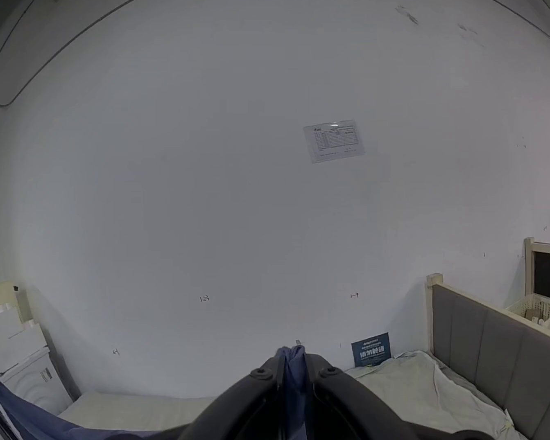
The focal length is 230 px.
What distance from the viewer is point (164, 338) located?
2.967 ft

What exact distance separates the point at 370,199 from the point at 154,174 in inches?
36.21

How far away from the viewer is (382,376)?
695 mm

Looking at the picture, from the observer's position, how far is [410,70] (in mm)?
894

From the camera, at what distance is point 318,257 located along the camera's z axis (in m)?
0.88

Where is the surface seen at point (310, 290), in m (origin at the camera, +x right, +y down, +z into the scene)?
(0.137, 0.278, 0.878)

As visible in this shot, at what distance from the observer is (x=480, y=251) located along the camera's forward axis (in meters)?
0.83

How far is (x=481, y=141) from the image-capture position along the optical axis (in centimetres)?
85.5

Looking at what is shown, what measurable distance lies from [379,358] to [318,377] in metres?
1.04

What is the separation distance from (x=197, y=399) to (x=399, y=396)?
88.5 cm

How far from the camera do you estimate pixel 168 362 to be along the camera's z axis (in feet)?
2.94

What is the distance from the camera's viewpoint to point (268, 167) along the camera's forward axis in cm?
91.1

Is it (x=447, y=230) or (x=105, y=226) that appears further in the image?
(x=105, y=226)

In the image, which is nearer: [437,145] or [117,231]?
[437,145]

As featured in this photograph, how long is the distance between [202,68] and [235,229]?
2.620 feet

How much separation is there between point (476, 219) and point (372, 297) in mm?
663

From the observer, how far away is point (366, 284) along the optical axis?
0.86 meters

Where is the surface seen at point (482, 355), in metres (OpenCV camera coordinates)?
(0.609, 0.373, 0.410)

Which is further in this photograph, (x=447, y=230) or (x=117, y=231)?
(x=117, y=231)

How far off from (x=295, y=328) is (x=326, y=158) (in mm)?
699

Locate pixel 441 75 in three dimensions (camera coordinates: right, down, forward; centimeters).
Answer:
(83.6, -81.7, 88.2)
